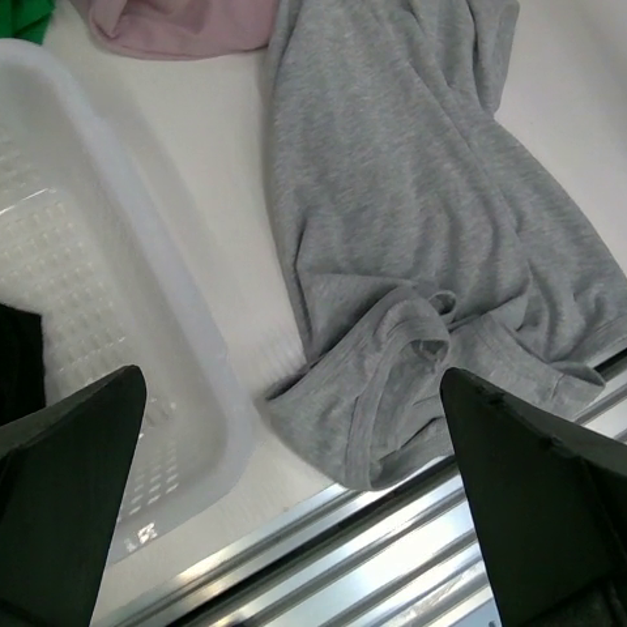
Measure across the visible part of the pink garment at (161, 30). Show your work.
Actual size ≈ 13.2 cm
Opposite edges: (92, 30), (272, 30)
Size in pixels = 272 − 92 = 180 px
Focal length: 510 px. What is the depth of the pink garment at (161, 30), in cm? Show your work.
Depth = focal length × actual size / size in pixels = 510 × 13.2 / 180 = 37.4 cm
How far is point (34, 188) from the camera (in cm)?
34.5
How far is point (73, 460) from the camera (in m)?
0.10
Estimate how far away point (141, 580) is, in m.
0.34
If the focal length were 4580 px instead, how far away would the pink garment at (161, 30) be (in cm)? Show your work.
Depth = focal length × actual size / size in pixels = 4580 × 13.2 / 180 = 335.9 cm
